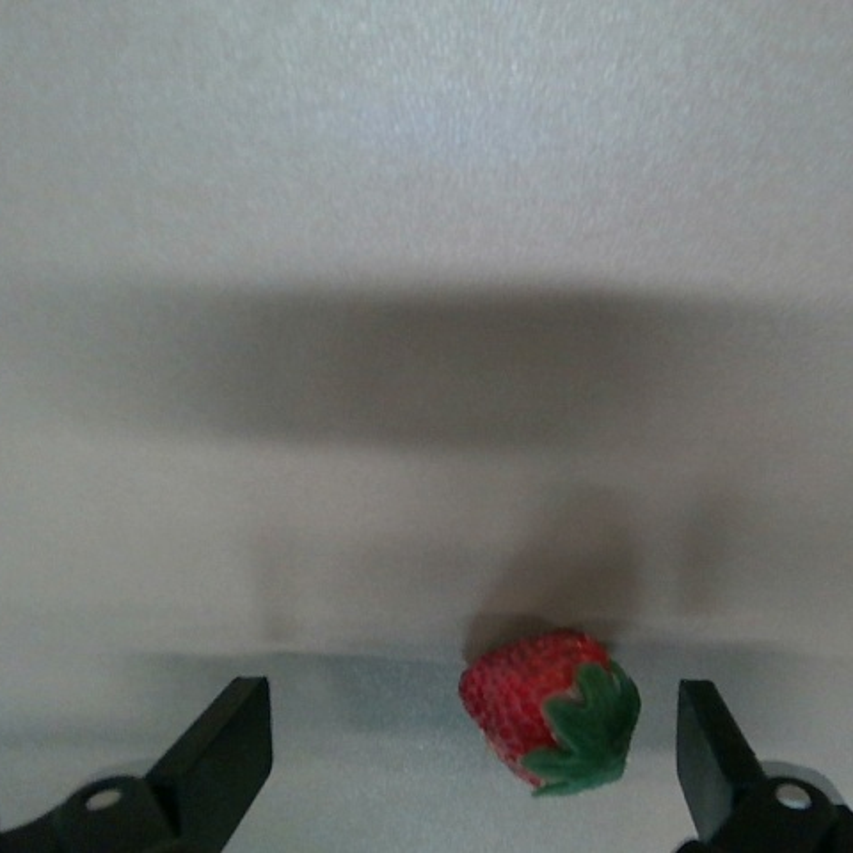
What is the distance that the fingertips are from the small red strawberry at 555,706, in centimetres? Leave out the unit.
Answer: 3.5
